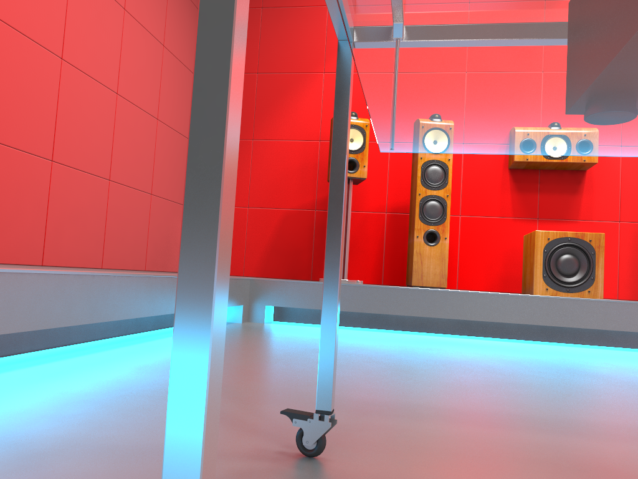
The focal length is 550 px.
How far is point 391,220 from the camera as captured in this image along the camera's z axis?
382 centimetres

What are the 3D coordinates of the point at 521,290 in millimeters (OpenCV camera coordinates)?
(1241, 311, 3381)

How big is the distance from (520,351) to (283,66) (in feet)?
8.64

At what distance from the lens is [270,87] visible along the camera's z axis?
4053 millimetres

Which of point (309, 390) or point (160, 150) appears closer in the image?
point (309, 390)

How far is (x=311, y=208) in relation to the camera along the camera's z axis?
12.9 feet

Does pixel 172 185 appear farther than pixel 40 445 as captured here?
Yes

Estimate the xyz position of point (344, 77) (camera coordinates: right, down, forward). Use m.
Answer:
(0.04, -0.25, 0.87)

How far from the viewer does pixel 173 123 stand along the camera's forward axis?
12.7ft

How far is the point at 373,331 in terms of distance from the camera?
9.94 ft

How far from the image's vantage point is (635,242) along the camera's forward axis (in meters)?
3.54

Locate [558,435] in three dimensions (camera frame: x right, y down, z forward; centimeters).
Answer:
(46, 38, 107)

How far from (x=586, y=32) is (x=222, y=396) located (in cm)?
104

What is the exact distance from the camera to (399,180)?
12.6 feet

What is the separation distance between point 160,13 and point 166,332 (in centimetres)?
227

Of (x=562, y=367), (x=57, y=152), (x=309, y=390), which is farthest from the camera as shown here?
(x=57, y=152)

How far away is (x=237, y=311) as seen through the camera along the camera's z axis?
9.98 ft

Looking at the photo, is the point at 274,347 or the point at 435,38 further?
the point at 274,347

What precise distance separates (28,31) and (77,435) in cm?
217

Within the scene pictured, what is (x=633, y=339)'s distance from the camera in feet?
9.69

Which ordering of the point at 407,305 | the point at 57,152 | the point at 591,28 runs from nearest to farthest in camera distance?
the point at 591,28
the point at 57,152
the point at 407,305

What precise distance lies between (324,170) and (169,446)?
144 inches

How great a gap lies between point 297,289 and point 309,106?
5.03 ft
